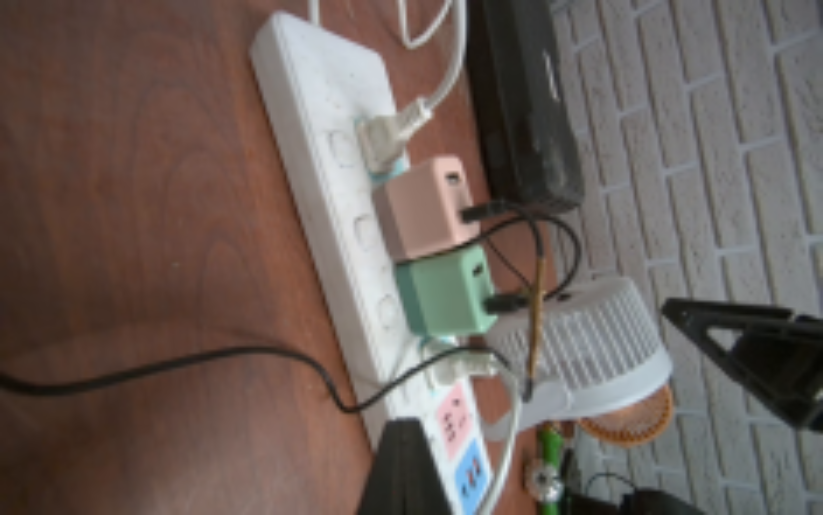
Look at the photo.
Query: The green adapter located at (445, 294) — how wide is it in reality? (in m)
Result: 0.050 metres.
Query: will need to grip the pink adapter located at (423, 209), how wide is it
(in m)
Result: 0.050 metres.
